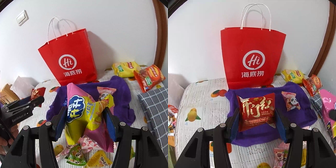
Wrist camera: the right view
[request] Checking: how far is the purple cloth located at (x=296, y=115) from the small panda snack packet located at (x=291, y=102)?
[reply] 68 mm
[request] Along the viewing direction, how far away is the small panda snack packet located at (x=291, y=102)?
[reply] 280 mm
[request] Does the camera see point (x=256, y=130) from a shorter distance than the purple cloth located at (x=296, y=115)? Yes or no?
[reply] yes
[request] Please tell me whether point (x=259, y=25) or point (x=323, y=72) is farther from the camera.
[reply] point (x=323, y=72)
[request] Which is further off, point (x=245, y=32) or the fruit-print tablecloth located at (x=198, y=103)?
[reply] the fruit-print tablecloth located at (x=198, y=103)
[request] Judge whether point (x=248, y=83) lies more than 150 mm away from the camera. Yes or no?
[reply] yes
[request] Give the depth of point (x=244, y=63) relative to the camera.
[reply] 288 mm
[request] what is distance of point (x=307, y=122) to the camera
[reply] 229 mm
